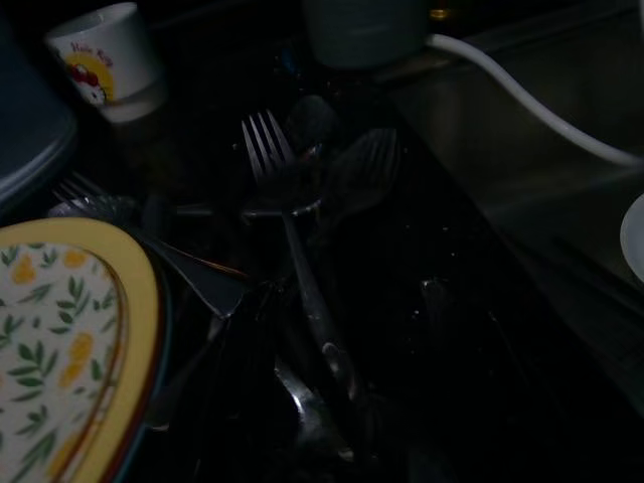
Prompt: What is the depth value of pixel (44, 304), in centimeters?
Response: 19.1

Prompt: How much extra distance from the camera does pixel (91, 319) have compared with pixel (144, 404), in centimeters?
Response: 3.2

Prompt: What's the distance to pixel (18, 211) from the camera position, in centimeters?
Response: 29.4

